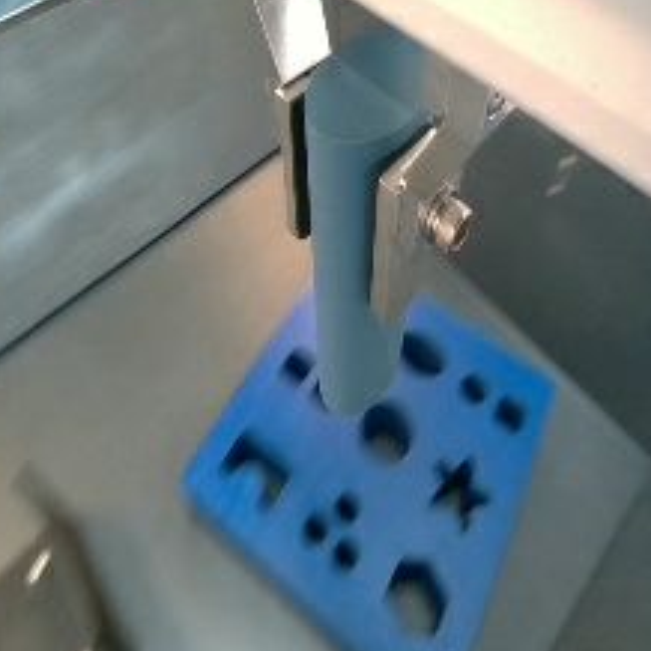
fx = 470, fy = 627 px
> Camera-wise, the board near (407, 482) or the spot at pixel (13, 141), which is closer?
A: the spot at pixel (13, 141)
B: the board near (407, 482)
B: the board near (407, 482)
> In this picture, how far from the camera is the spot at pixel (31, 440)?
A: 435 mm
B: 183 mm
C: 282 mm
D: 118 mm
A: 435 mm
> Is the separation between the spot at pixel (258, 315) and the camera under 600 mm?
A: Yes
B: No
A: Yes
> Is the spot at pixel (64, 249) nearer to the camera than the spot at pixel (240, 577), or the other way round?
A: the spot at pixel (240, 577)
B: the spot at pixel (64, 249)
A: the spot at pixel (240, 577)
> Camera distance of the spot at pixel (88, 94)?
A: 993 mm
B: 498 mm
B: 498 mm
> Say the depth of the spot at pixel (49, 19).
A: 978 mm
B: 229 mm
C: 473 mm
C: 473 mm
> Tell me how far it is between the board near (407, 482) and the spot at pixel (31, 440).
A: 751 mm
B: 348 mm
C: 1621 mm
B: 348 mm
